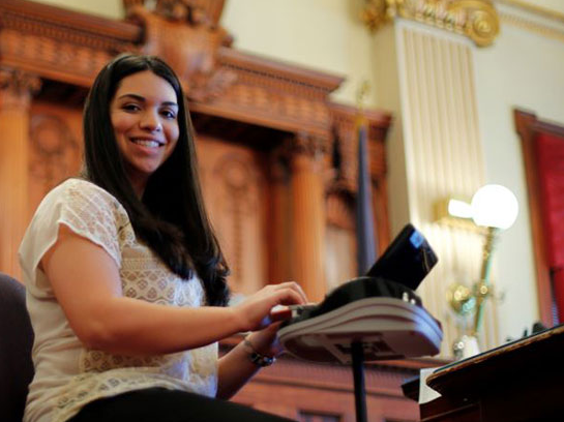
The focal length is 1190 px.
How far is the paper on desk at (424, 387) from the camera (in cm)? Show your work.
Endpoints: (426, 368), (429, 402)
Real span: about 8.2 cm
Span in pixels = sqrt((429 - 426)^2 + (402 - 368)^2) = 34 px
Depth = focal length * real span / span in pixels = 1190 * 8.2 / 34 = 287.0 cm
